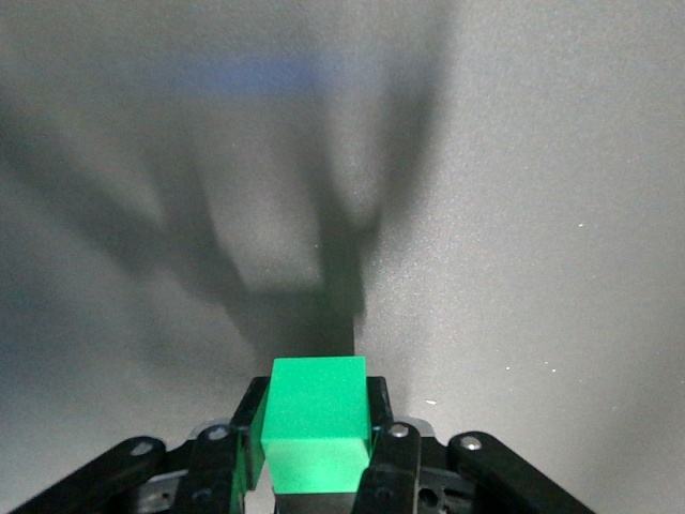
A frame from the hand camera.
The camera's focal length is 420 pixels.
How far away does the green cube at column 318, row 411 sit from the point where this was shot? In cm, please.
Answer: I'd say 13.6 cm.
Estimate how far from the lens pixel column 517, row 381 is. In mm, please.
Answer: I'd estimate 192 mm.
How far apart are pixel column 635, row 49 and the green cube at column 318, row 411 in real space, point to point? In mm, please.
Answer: Best guess: 141 mm.
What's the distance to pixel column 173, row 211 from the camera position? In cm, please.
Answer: Its depth is about 13.7 cm.
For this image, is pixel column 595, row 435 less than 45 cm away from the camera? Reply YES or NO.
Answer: YES
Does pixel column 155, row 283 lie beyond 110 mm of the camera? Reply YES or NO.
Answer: YES
